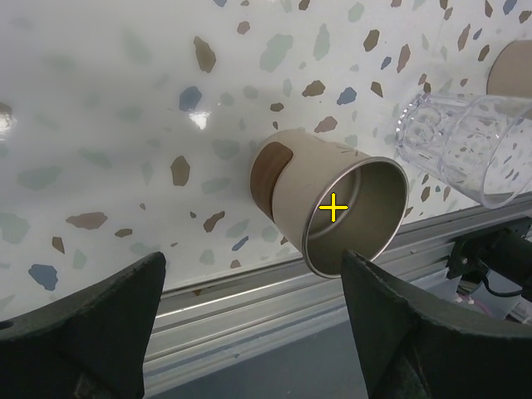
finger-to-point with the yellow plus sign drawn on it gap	111 mm
